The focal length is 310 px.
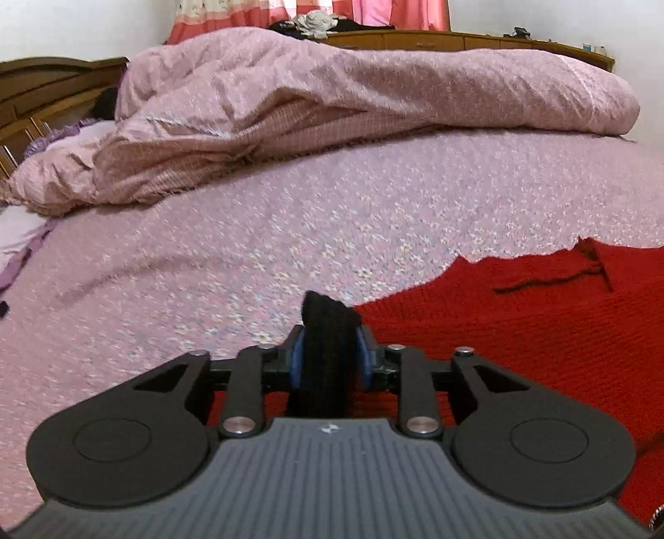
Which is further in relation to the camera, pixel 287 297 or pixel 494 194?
pixel 494 194

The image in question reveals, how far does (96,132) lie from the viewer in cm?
92.5

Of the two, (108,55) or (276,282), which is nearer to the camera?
(276,282)

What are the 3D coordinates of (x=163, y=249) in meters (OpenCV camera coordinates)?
(-0.199, -0.014, 0.331)

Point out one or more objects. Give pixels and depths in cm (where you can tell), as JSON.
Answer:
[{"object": "red knitted garment", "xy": [518, 314], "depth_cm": 18.0}, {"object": "rumpled pink duvet", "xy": [332, 103], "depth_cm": 45.4}, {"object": "wooden headboard", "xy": [42, 95]}, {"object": "floral pink bedsheet", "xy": [290, 231], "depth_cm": 32.8}]

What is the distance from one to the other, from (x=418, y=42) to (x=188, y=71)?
1739 mm

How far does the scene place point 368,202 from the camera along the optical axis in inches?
13.95

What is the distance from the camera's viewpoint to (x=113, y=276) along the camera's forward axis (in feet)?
0.987

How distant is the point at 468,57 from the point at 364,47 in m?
1.695

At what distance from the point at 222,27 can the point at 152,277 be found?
242.7 cm

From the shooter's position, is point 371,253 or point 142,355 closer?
point 142,355

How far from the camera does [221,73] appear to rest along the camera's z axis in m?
0.523

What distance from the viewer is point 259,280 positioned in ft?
0.873

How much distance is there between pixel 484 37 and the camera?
1633mm

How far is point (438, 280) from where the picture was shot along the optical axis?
0.219 meters

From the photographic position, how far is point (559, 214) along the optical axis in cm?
28.7

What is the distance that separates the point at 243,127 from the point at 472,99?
0.411 m

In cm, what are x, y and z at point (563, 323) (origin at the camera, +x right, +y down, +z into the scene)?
(15.7, 4.2, 16.5)
